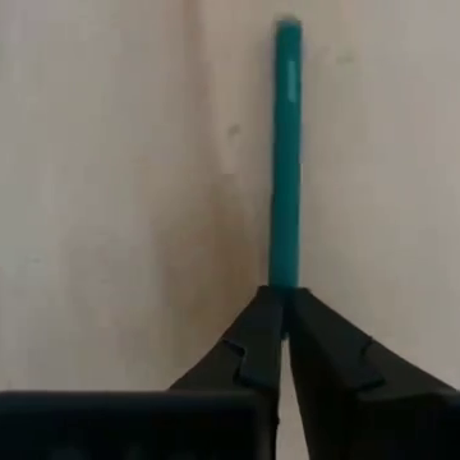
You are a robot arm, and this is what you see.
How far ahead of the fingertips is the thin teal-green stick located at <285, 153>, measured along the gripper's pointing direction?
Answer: I'd say 0.7 in.
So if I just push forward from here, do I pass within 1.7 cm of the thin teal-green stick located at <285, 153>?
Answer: No.
